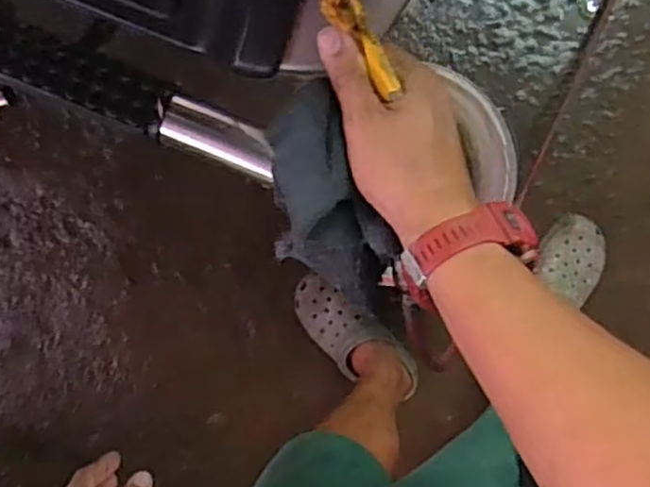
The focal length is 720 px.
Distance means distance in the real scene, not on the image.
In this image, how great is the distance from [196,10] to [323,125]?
320mm

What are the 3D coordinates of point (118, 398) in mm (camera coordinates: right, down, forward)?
(-390, 294, 1340)

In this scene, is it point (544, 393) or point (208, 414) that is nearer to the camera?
point (544, 393)

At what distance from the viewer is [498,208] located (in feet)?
1.366

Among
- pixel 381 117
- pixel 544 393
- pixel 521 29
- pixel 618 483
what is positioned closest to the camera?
pixel 618 483

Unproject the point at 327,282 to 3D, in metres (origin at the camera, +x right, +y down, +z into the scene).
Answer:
(0.004, 0.070, 1.255)

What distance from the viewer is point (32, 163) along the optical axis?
127.9 cm

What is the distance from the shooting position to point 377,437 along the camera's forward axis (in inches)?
37.76

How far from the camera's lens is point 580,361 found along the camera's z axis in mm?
334

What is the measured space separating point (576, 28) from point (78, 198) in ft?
3.015

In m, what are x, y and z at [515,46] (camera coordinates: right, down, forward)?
(0.323, -0.333, 1.225)

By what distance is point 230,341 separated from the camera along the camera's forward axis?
1318mm

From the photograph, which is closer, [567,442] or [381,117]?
[567,442]

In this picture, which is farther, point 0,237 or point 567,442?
point 0,237

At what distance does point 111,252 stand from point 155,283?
0.098 metres

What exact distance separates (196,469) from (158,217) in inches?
18.93

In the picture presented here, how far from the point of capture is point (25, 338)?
1.331m

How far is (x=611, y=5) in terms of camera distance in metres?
1.220

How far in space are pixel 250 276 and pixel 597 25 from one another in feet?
2.419

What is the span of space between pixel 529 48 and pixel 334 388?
0.681 meters

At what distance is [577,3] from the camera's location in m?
1.220

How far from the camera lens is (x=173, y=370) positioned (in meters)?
1.335

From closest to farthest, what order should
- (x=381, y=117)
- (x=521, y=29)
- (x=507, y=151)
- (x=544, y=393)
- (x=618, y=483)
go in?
(x=618, y=483) < (x=544, y=393) < (x=381, y=117) < (x=507, y=151) < (x=521, y=29)
